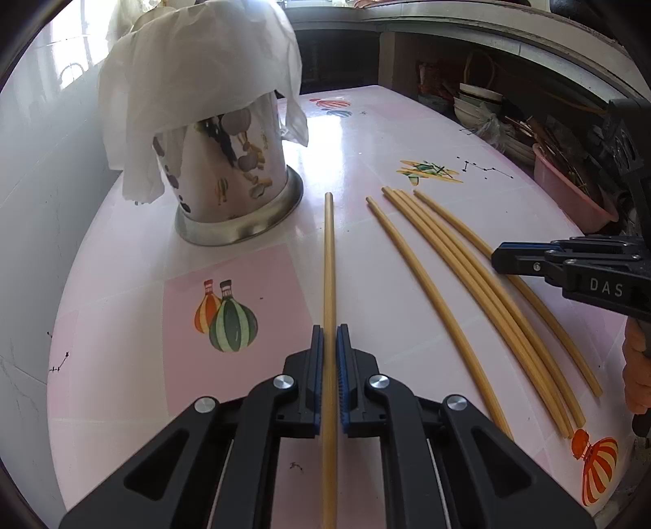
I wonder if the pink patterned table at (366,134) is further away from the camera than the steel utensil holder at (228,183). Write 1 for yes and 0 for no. 1
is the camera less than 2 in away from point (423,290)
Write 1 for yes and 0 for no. 0
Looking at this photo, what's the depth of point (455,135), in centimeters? 29.5 cm
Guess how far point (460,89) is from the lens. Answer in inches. 21.5 in
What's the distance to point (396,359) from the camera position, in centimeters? 12.3 cm
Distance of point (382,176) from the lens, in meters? 0.221 m
